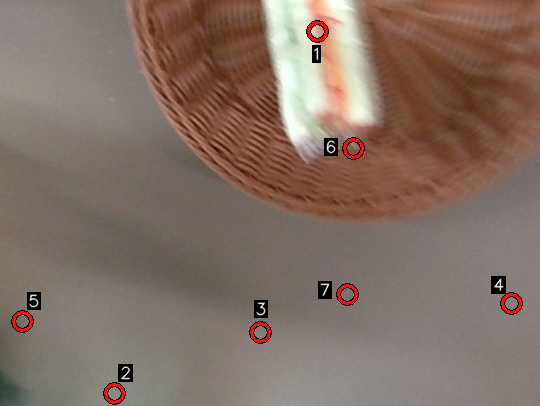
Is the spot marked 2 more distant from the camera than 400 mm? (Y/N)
Y
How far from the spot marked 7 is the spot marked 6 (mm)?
145
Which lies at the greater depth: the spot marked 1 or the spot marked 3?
spot marked 3
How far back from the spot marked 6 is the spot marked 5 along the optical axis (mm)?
150
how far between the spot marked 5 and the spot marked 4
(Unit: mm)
490
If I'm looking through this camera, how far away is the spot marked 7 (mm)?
523
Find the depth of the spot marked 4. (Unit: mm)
501
